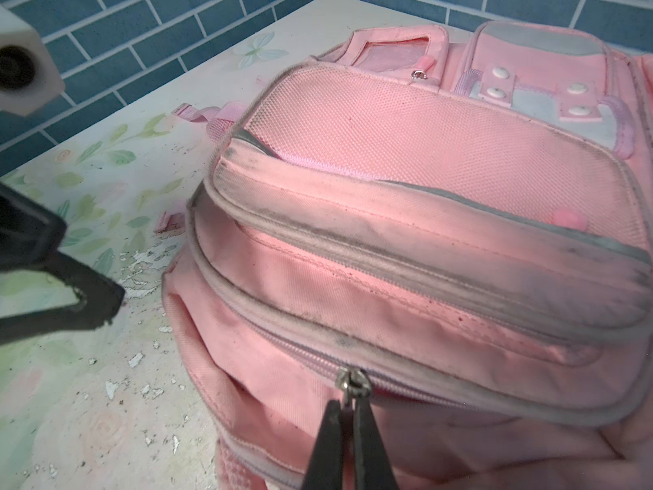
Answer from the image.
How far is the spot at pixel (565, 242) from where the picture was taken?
Approximately 118 mm.
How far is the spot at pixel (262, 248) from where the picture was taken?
Approximately 134 mm.
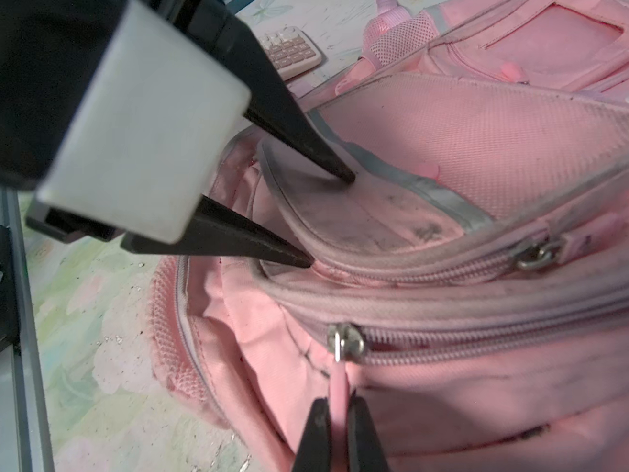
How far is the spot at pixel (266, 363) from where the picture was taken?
Approximately 133 mm.
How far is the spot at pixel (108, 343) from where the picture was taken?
Approximately 305 mm.
